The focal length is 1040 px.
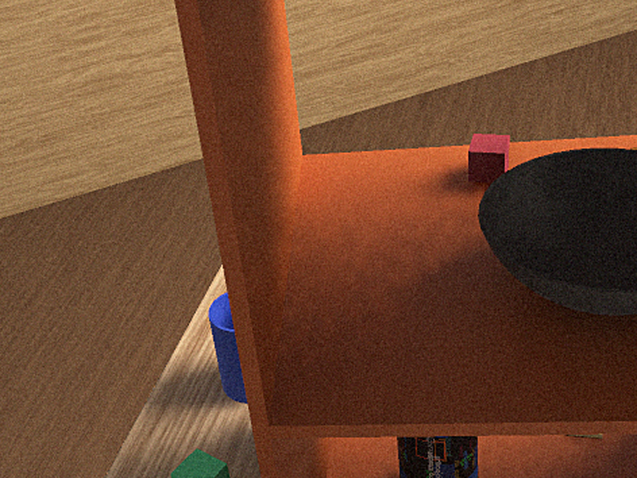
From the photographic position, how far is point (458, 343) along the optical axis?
2.126 feet

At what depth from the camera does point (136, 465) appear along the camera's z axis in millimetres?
976

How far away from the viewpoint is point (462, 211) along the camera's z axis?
2.509 feet

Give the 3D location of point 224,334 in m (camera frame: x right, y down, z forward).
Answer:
(-0.089, 0.091, 0.985)

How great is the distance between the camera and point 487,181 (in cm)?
79.2

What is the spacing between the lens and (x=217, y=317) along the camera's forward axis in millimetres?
1027

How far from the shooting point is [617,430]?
589 millimetres

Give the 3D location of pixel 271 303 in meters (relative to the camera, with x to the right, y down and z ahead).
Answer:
(-0.029, 0.040, 0.639)

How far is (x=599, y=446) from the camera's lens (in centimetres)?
93.5

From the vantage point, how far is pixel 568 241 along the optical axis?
0.716 metres

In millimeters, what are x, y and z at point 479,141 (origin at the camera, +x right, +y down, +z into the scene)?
(121, -74, 792)

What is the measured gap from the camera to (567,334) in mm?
647
